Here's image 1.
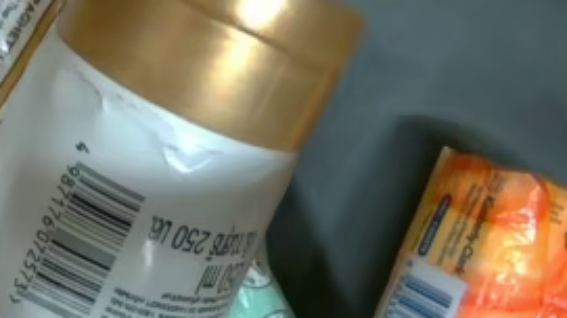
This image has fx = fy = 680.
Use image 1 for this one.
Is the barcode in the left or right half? Left
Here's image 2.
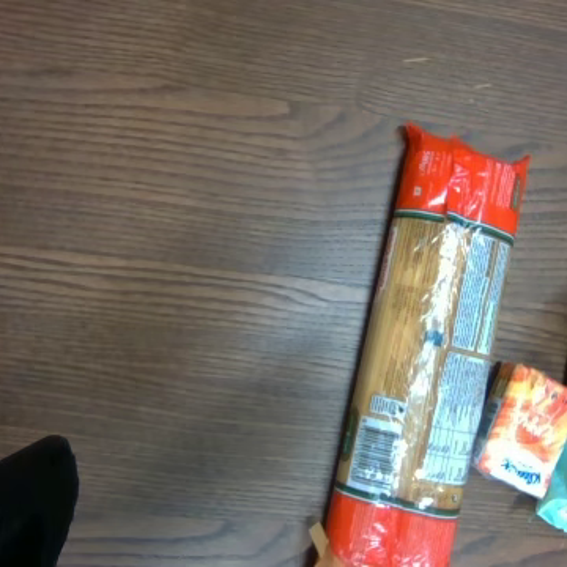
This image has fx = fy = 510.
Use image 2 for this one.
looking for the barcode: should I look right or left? Right
